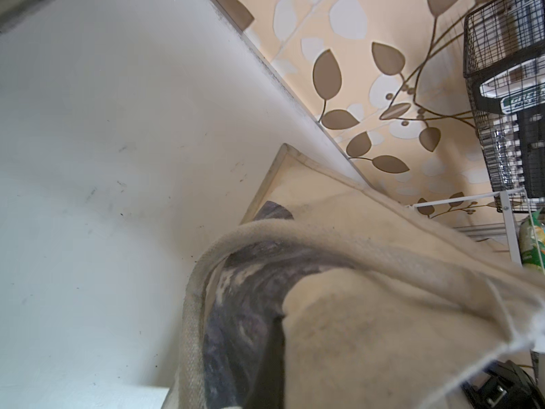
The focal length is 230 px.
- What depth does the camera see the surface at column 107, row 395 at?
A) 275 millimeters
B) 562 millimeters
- A
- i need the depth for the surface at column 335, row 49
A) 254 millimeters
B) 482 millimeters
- B
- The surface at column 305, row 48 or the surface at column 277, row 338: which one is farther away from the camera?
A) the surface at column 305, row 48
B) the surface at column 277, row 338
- A
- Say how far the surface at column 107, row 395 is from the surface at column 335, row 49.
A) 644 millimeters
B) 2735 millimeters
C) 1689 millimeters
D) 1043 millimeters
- A
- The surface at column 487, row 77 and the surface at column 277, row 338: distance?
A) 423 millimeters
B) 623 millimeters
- A
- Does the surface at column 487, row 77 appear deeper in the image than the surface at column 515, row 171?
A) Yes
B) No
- B
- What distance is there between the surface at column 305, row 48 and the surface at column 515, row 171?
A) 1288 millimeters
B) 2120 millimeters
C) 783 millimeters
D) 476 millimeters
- D
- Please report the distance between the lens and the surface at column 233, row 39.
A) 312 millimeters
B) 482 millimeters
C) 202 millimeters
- B
